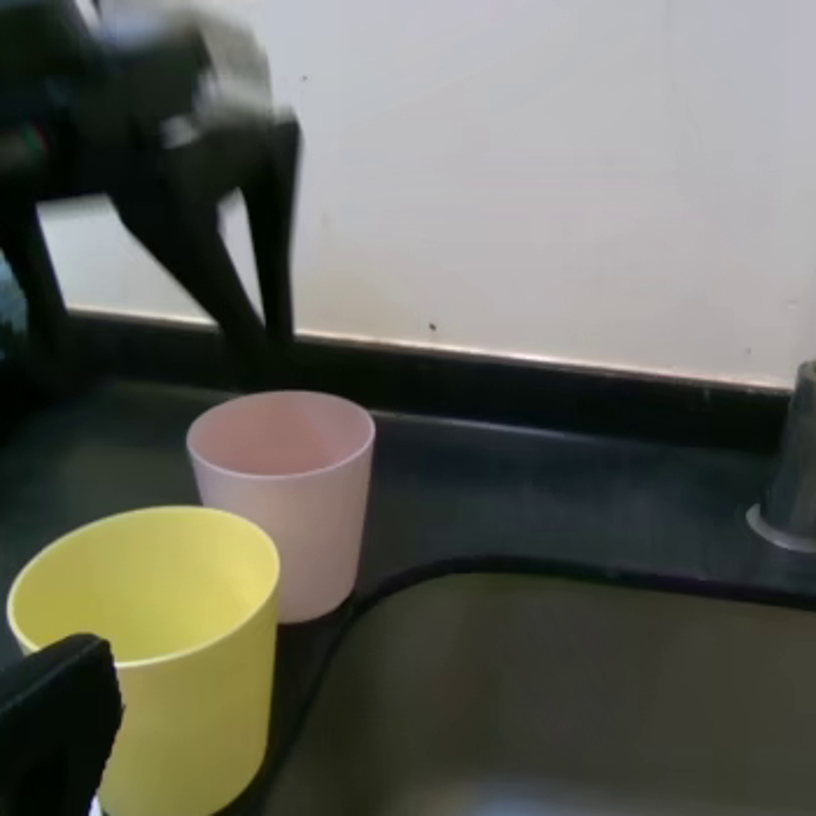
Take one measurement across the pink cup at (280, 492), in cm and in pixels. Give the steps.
Actual size: about 10.1 cm
Endpoints: (280, 392), (280, 621)
Apparent size = 621 - 392 = 229 px
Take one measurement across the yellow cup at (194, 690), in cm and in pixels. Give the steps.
Actual size: about 10.2 cm
Endpoints: (107, 518), (244, 788)
Apparent size = sqrt((244 - 107)^2 + (788 - 518)^2) = 303 px
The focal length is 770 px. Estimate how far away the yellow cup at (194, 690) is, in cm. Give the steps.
Distance from the camera = focal length * actual size / apparent size = 770 * 10.2 / 303 = 25.9 cm
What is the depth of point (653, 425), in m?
0.490
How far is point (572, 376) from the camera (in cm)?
48.4
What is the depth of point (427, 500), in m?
0.425
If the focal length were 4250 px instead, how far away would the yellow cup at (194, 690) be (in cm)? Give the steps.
Distance from the camera = focal length * actual size / apparent size = 4250 * 10.2 / 303 = 143.1 cm
